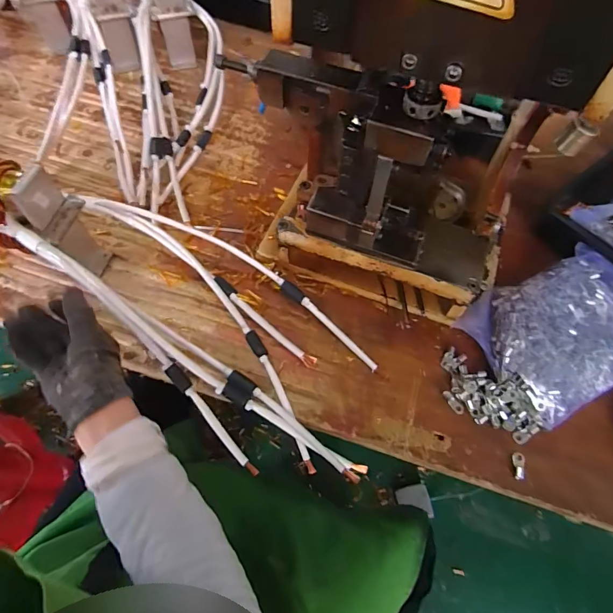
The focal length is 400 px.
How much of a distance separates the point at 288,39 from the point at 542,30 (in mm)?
170

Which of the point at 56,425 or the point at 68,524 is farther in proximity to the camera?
the point at 56,425

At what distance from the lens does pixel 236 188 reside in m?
0.615

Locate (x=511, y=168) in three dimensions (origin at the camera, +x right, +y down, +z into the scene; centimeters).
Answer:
(23.5, -15.8, 46.3)

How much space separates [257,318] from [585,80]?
366 millimetres

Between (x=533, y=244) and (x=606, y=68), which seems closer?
(x=606, y=68)

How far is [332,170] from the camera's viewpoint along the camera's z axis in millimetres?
456

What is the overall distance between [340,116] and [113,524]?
0.398 m

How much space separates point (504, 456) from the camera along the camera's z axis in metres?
0.435

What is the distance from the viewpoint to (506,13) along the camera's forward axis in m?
0.241

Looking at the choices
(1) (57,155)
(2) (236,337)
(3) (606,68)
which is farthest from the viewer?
(1) (57,155)

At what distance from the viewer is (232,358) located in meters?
0.488

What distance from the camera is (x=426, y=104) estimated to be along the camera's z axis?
1.030 ft

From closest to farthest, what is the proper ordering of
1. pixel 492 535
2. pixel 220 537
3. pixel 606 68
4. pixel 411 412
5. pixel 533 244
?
pixel 606 68, pixel 220 537, pixel 411 412, pixel 533 244, pixel 492 535

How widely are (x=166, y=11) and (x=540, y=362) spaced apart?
0.781m

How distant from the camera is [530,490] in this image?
16.32 inches

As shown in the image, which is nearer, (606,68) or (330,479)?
(606,68)

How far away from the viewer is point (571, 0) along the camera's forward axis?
0.225 metres

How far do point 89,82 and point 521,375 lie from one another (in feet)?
2.699

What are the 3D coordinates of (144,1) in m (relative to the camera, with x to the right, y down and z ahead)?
(-0.266, -0.503, 0.666)

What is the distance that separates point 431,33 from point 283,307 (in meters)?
0.330

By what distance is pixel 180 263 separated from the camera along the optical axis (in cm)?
54.6

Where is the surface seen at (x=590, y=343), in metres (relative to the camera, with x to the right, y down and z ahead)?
(0.324, 0.042, 0.461)
